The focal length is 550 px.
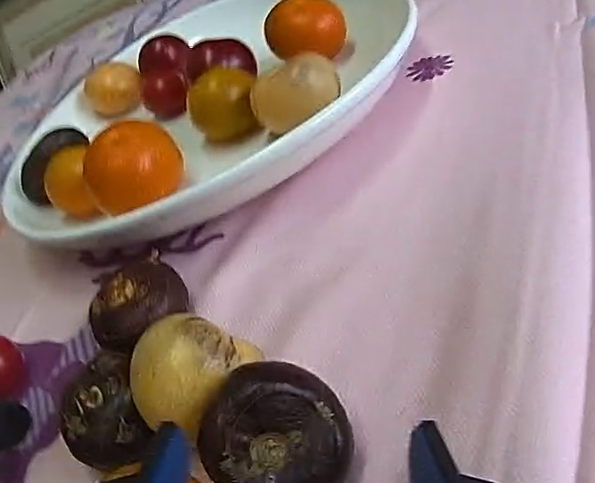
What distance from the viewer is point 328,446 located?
0.12 meters

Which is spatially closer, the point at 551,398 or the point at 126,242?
the point at 551,398

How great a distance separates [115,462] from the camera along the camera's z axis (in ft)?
0.52

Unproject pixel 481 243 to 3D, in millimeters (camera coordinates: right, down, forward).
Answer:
(61, 0, 177)

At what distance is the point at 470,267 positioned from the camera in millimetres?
172

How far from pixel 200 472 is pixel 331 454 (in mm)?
47

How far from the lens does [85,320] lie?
23.2cm

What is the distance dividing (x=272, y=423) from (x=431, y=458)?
43 mm

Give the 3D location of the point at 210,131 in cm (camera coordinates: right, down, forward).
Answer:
(-4.3, -5.5, 26.7)

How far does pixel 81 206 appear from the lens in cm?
26.4

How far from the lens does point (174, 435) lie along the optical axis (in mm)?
111

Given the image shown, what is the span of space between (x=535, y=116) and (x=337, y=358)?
13.3 centimetres

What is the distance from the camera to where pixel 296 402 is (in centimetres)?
12.9

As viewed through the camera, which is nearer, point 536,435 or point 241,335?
point 536,435

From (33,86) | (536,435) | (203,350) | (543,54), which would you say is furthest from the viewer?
(33,86)

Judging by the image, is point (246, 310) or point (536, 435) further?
point (246, 310)

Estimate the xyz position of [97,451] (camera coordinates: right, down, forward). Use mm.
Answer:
(-65, 66, 159)

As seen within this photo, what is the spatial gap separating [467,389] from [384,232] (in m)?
0.07

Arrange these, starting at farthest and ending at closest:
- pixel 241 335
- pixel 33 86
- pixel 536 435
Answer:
pixel 33 86, pixel 241 335, pixel 536 435

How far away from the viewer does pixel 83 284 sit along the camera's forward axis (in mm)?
252

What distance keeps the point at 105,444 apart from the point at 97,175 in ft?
0.40

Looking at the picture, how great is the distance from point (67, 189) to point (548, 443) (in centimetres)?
24.0

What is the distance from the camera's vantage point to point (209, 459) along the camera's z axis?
0.12m
